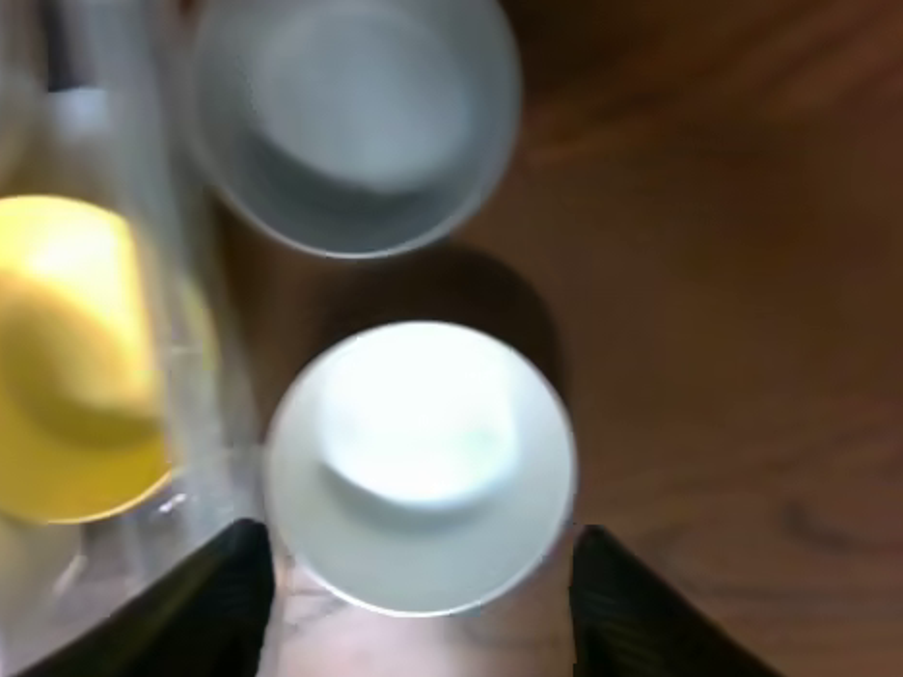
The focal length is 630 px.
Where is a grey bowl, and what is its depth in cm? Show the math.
Location: (355, 176)
Endpoints: (190, 129), (518, 129)
Apparent size = 518 - 190 = 328 px
Actual size ≈ 14.1 cm
Depth = focal length * actual size / apparent size = 630 * 14.1 / 328 = 27.1 cm
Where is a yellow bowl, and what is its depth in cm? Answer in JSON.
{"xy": [14, 348], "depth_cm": 26.0}
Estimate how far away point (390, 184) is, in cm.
27.4
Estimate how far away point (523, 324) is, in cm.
28.5
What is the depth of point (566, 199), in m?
0.279
